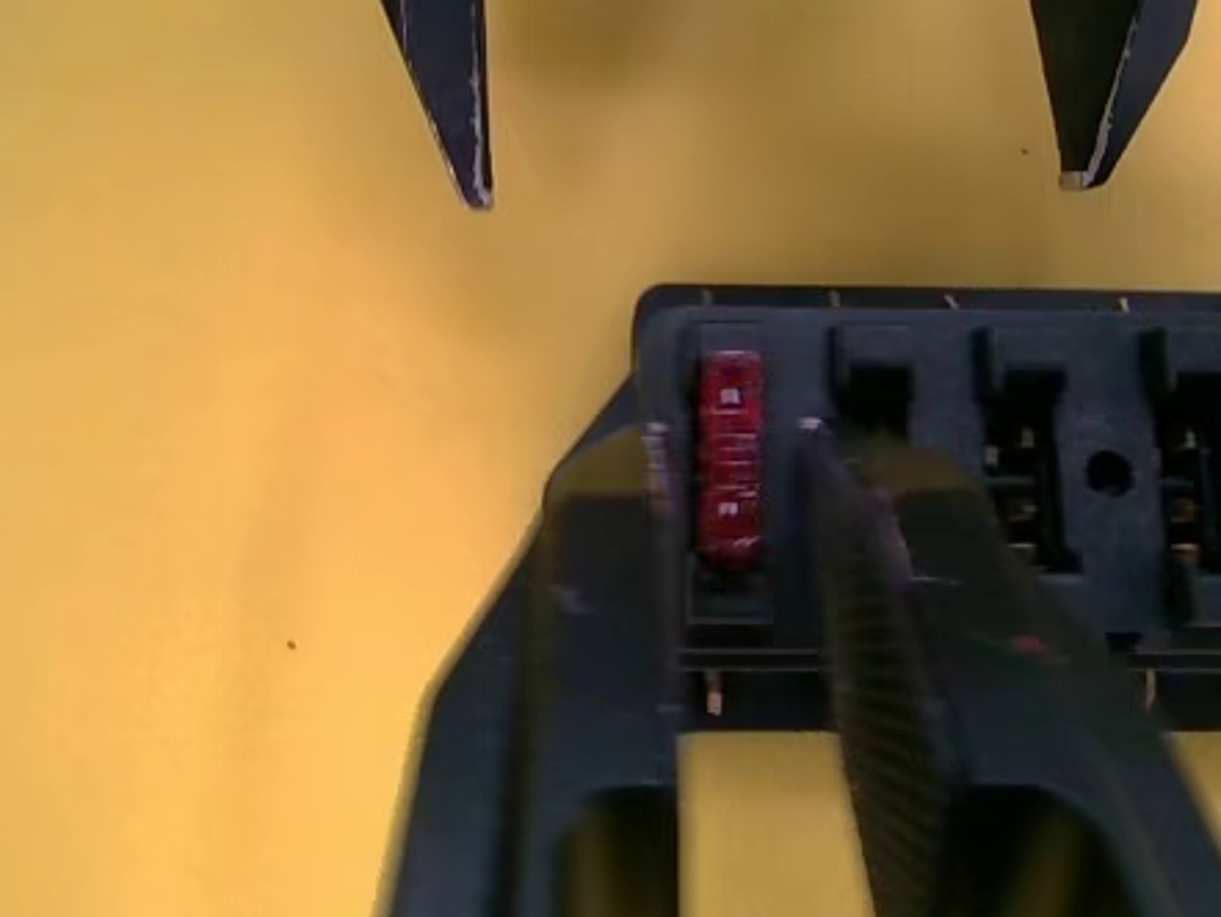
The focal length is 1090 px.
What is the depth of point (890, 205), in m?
0.149
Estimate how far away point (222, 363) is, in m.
0.138
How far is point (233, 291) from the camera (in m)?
0.141
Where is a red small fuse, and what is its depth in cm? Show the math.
Pixel: (730, 396)
Opposite edges: (727, 567), (732, 352)
Span in the image = √((732 - 727)² + (567 - 352)²) = 215 px
Actual span ≈ 2.1 cm
Distance = focal length · actual span / span in the image = 1090 · 2.1 / 215 = 10.6 cm
